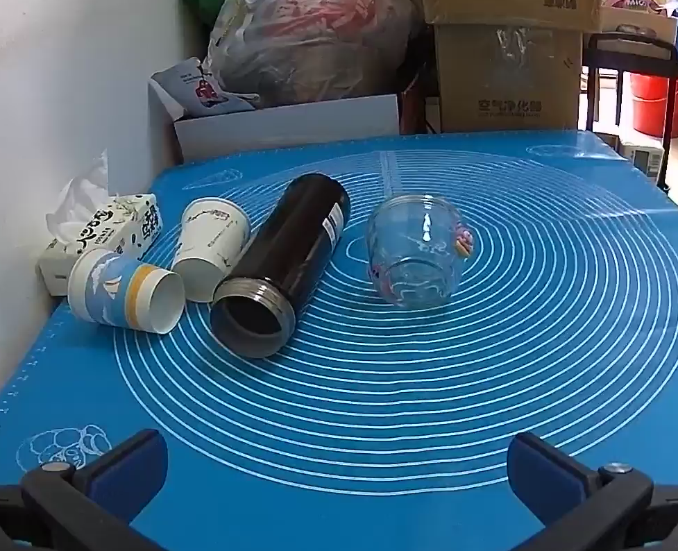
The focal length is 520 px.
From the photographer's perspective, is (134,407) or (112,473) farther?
(134,407)

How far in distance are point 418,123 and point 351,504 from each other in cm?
69.8

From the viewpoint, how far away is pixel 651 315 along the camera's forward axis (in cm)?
34.8

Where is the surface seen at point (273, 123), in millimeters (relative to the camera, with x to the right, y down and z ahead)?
(-100, -231, 762)

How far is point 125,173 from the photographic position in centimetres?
66.2

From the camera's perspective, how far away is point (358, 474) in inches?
10.70

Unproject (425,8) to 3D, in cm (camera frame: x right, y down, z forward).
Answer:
(11.7, -37.2, 64.5)

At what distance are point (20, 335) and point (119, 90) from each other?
0.382m

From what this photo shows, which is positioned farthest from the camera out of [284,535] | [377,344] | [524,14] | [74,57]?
[524,14]

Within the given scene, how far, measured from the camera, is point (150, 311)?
0.377 m

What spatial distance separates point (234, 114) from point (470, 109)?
1.228 feet

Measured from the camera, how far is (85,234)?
1.521 feet

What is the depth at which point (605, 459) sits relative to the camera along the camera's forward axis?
251mm

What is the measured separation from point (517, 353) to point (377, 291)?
0.114 metres

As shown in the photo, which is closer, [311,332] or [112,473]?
[112,473]

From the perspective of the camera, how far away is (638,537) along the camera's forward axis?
0.075m

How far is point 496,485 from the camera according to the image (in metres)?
0.251

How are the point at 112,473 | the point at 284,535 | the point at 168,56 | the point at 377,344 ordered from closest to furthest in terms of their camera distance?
1. the point at 112,473
2. the point at 284,535
3. the point at 377,344
4. the point at 168,56

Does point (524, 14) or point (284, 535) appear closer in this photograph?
point (284, 535)

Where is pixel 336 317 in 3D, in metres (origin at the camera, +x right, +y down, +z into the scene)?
(-0.002, 0.032, 0.398)

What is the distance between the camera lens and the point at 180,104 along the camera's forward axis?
0.787 m

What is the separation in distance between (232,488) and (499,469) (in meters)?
0.150

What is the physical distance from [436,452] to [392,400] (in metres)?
0.050
